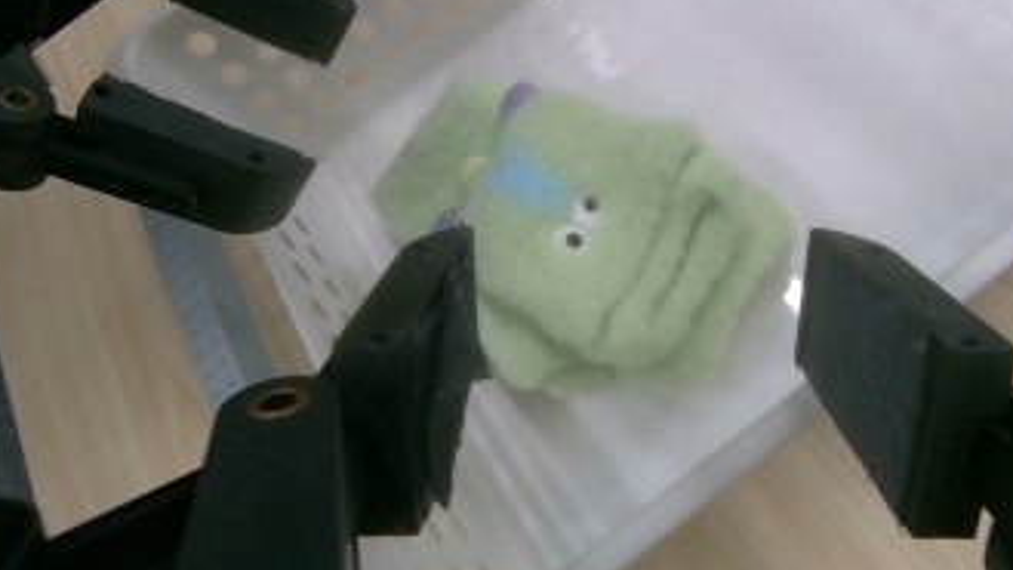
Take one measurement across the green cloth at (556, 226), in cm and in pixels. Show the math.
Physical span ≈ 11.7 cm
Edge pixels: (416, 132), (729, 341)
Span in the image = sqrt((729 - 416)^2 + (341 - 132)^2) = 376 px
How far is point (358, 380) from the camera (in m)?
0.067
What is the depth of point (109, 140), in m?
0.120
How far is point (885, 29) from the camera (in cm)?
23.4
